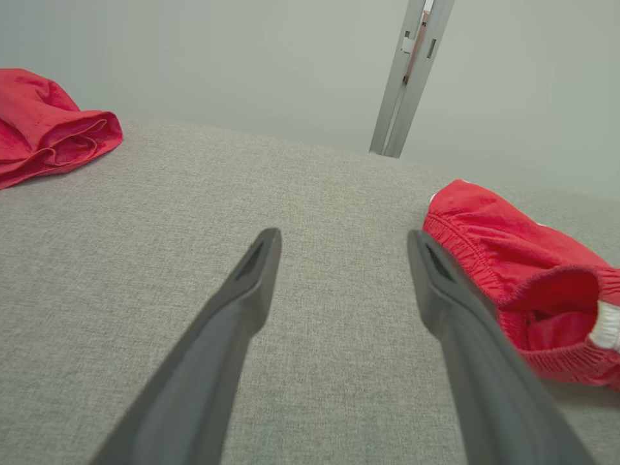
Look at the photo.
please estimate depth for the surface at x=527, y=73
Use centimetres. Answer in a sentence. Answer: The camera is separated from the surface at x=527, y=73 by 60.5cm.
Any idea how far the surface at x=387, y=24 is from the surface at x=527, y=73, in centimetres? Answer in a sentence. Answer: The vector from the surface at x=387, y=24 to the surface at x=527, y=73 has a length of 31.4cm.
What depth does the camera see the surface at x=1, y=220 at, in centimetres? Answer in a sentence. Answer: The camera is separated from the surface at x=1, y=220 by 23.6cm.
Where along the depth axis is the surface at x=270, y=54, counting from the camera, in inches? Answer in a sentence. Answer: The distance between the lens and the surface at x=270, y=54 is 24.6in.
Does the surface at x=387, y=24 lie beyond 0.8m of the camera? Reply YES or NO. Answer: NO
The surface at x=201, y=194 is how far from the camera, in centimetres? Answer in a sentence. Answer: The estimated depth of the surface at x=201, y=194 from the camera is 28.4cm.
